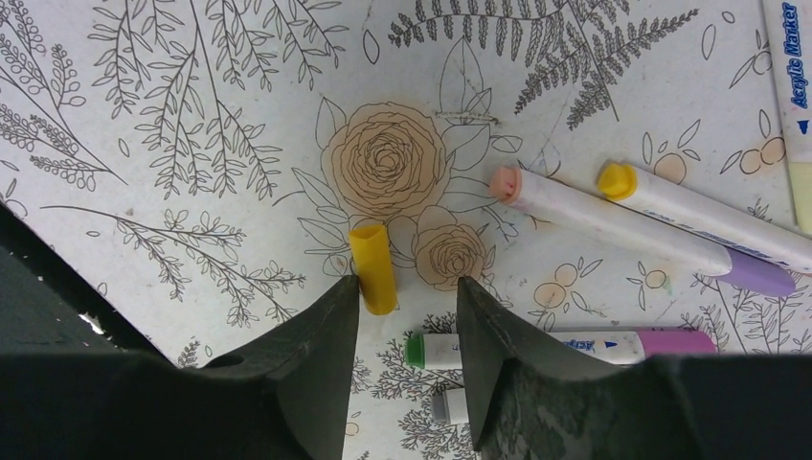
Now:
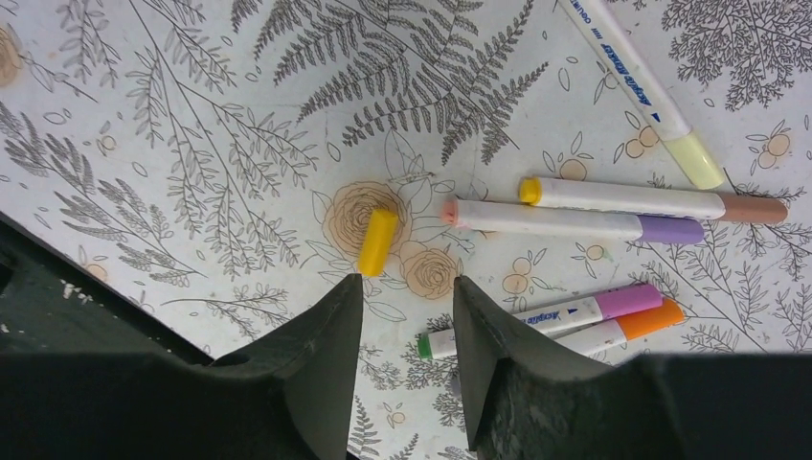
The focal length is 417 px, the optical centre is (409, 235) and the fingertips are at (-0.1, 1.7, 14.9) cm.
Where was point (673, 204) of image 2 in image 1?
[779, 244]
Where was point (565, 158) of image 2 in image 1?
[667, 150]
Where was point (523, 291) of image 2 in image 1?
[556, 307]
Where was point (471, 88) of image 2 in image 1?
[589, 14]
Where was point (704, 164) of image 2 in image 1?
out of view
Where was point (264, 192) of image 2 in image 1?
[249, 77]
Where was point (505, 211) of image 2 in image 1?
[579, 199]
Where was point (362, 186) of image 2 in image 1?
[396, 111]
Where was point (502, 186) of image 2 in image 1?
[579, 164]
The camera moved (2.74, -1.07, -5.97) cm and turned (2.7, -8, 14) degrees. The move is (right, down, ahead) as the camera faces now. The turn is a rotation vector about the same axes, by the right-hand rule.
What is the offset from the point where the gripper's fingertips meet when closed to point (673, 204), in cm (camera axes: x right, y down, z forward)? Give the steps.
Match in image 1: (779, 244)
Lens distortion: small
Corrected for the turn = (779, 244) rotated by (-2.7, 8, -14) degrees = (888, 155)
Disparity in x = 888 - 673 = 215 px
Pixels from centre = 888 - 409 = 479 px
Depth = (focal length * move right - pixels from centre * move ahead) / disparity = (417 * 2.74 - 479 * (-5.97)) / 215 = (1142.58 - (-2859.63)) / 215 = 4002.21 / 215 = 18.6 cm
Right of the camera = (x - centre x) * depth / focal length = (673 - 409) * 18.6 / 417 = 11.8 cm
Down from the camera = (y - centre y) * depth / focal length = (204 - 235) * 18.6 / 417 = -1.4 cm
Offset = (right, down, depth) - fingertips = (11.8, -1.4, 18.6) - (-0.1, 1.7, 14.9) = (11.9, -3.1, 3.7) cm
Between the fingers? no
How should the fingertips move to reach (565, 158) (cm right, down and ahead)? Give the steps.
Match in image 1: (667, 150)
Lens distortion: small
Corrected for the turn = (667, 150) rotated by (-2.7, 8, -14) degrees = (721, 90)
Disparity in x = 721 - 565 = 156 px
Pixels from centre = 721 - 409 = 312 px
Depth = (focal length * move right - pixels from centre * move ahead) / disparity = (417 * 2.74 - 312 * (-5.97)) / 156 = (1142.58 - (-1862.64)) / 156 = 3005.22 / 156 = 19.3 cm
Right of the camera = (x - centre x) * depth / focal length = (565 - 409) * 19.3 / 417 = 7.2 cm
Down from the camera = (y - centre y) * depth / focal length = (158 - 235) * 19.3 / 417 = -3.6 cm
Offset = (right, down, depth) - fingertips = (7.2, -3.6, 19.3) - (-0.1, 1.7, 14.9) = (7.3, -5.3, 4.4) cm
Between the fingers? no
